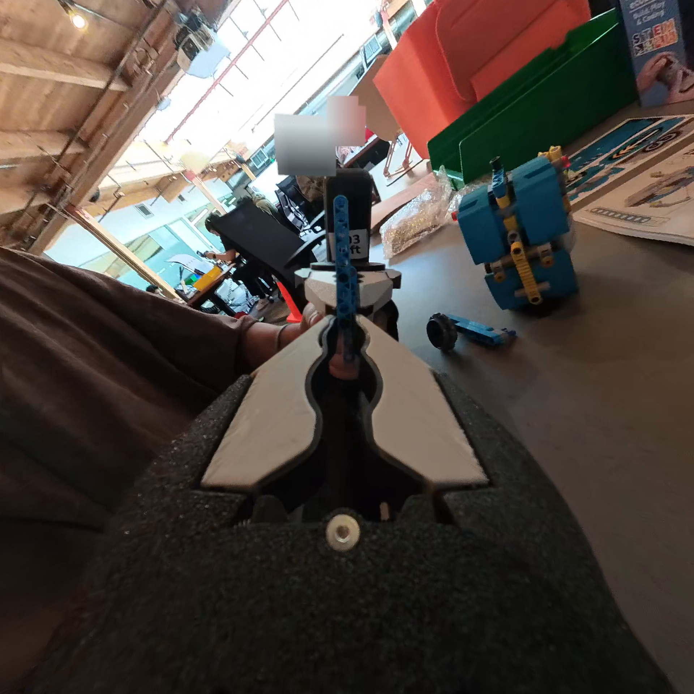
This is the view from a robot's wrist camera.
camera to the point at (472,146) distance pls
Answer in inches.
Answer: approx. 17.2in
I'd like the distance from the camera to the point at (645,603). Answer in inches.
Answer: approx. 4.9in
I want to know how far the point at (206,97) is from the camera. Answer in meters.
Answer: approx. 4.857m
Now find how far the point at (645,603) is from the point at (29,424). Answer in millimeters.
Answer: approx. 403mm
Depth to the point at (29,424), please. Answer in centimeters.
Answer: approx. 23.7cm
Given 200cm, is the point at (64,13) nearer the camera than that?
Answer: nope
